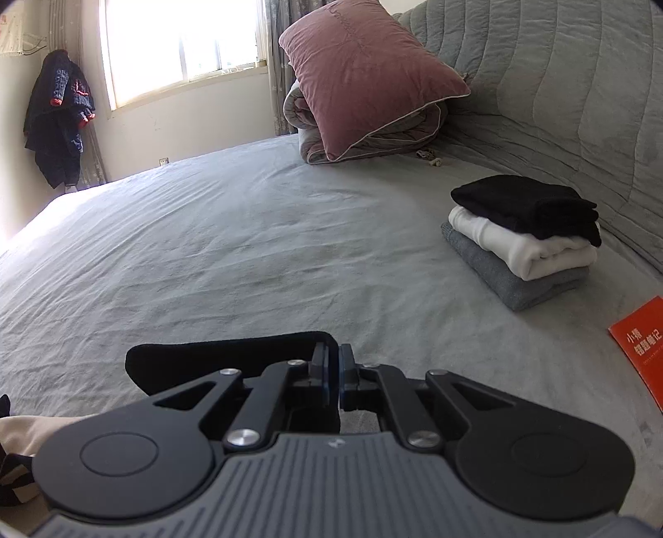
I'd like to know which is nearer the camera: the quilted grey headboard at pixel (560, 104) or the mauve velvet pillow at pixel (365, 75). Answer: quilted grey headboard
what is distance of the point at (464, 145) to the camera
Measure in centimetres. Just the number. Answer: 84.6
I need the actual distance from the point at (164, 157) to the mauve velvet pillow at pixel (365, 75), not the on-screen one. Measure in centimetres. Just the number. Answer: 218.1
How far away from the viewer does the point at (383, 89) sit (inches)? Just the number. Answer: 25.2
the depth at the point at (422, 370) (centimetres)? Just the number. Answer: 27.9
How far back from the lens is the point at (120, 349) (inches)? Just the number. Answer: 12.8
